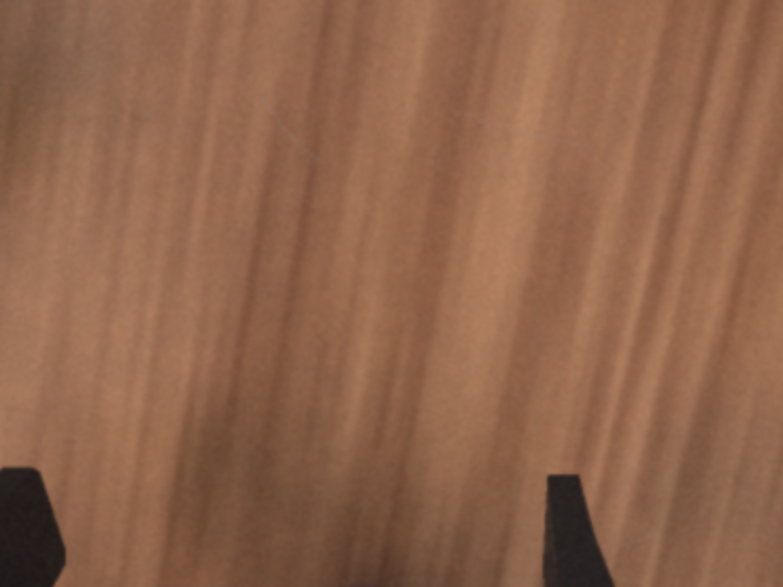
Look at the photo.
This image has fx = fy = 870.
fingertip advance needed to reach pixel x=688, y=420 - 1.1 in
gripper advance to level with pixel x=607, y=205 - 1.5 in
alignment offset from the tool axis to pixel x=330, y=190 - right: 0.0 in, then up: 1.1 in
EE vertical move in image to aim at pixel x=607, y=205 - up
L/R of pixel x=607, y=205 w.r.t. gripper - right
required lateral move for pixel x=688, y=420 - right
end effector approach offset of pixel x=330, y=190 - 1.4 in
